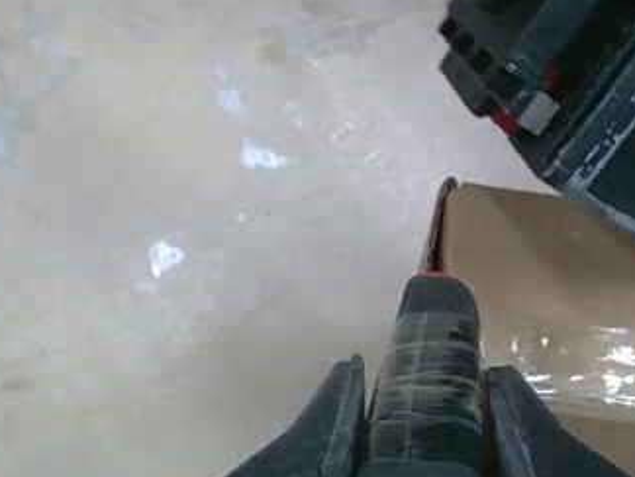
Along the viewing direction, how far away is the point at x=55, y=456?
About 405 millimeters.

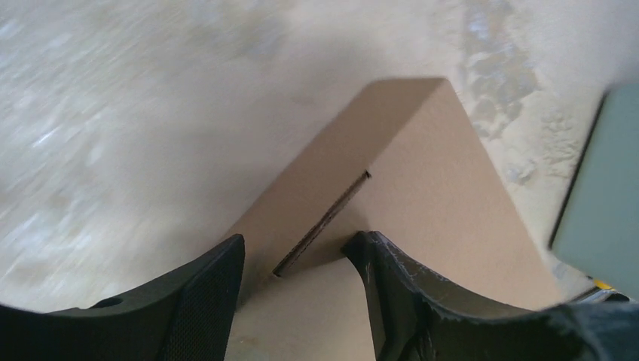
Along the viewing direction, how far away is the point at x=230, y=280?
About 124 millimeters.

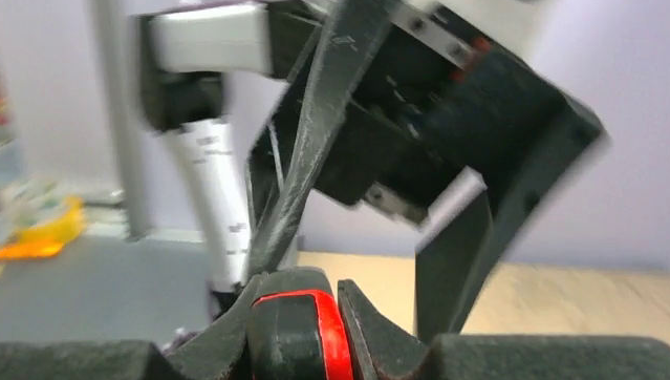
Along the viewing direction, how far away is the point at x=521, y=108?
About 202 millimeters.

